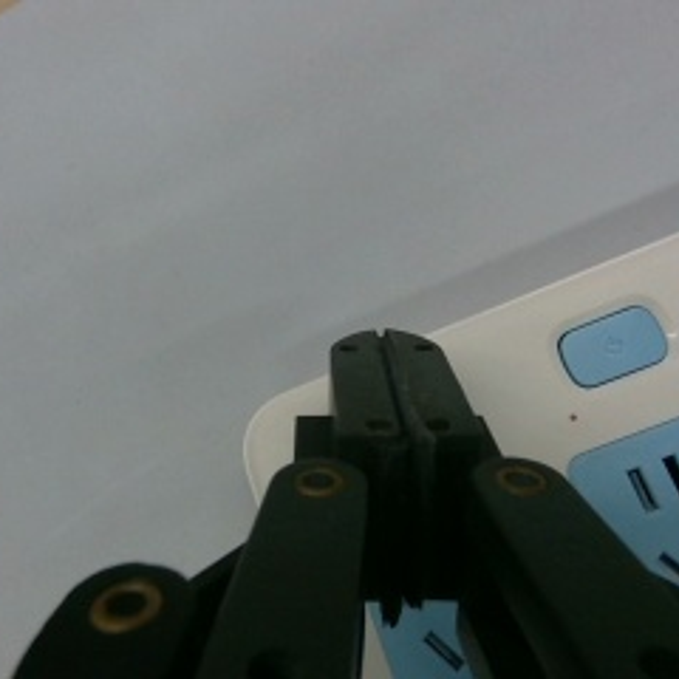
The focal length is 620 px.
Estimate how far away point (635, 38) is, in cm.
15.7
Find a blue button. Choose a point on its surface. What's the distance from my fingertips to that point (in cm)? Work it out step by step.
Where the fingertips would meet: at (383, 380), depth ≈ 11.4 cm
Blue button: at (612, 343), depth ≈ 11.3 cm
Ahead = object depth − fingertip depth = 11.3 − 11.4 = -0.1 cm
Right of the fingertips ≈ 4.2 cm
Down from the fingertips ≈ -0.7 cm
Total distance = √(ahead² + right² + down²) = √((-0.1)² + 4.2² + (-0.7)²) = 4.3 cm
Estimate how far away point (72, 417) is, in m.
0.169
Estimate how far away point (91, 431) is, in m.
0.167
